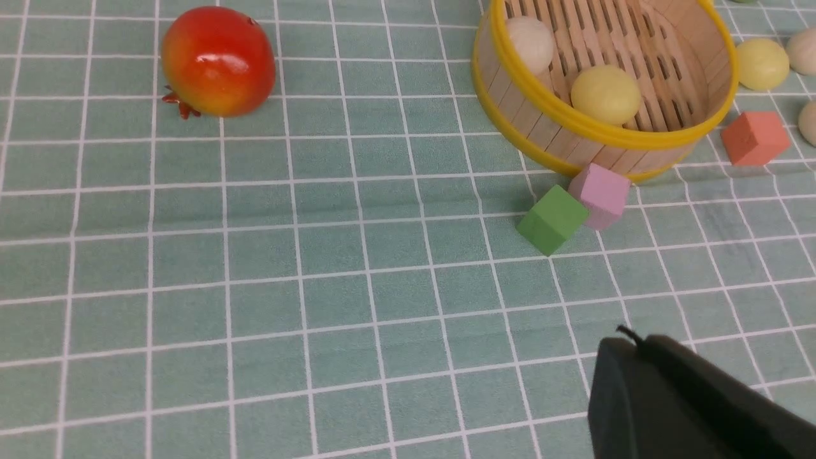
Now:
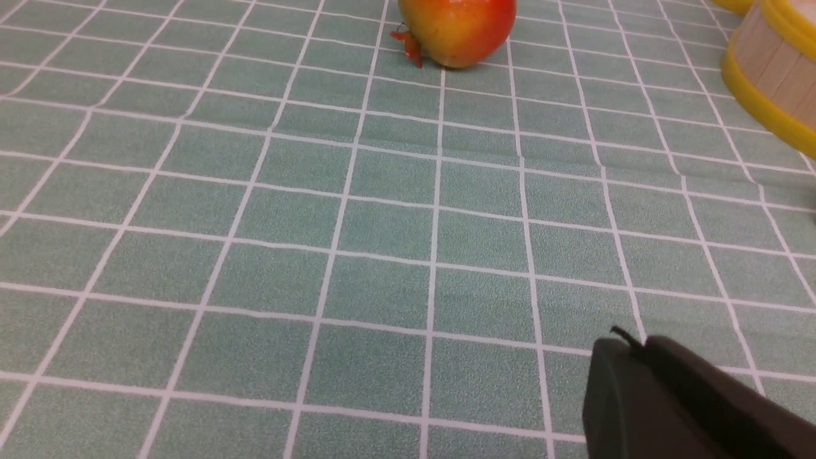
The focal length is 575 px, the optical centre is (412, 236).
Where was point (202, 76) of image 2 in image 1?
out of view
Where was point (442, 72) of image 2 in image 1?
[220, 119]
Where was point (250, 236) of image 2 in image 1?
[81, 350]
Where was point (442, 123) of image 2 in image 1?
[225, 185]
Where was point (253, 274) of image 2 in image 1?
[90, 386]
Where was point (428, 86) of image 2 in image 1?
[209, 139]
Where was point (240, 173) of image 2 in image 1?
[57, 286]
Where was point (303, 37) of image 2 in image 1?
[81, 98]
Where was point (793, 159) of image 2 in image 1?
[512, 160]
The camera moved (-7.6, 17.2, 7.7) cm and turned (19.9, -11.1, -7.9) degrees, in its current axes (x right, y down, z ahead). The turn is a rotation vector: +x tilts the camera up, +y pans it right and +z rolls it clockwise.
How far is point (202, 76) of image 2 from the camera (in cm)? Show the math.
Match in image 1: out of view, so can't triangulate
Depth by eye ≈ 36.0 cm
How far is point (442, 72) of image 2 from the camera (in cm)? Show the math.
Match in image 1: (220, 119)
Lens distortion: small
With the camera's turn undone = (220, 119) rotated by (-19.9, 11.1, 7.9) degrees = (343, 305)
Parallax in y = 305 - 72 = 233 px
Pixels from centre = 305 - 236 = 69 px
Depth = (focal length * move down - pixels from centre * move ahead) / parallax = (575 * 17.2 - 69 * 7.7) / 233 = (9890 - 531.3) / 233 = 9358.7 / 233 = 40.2 cm
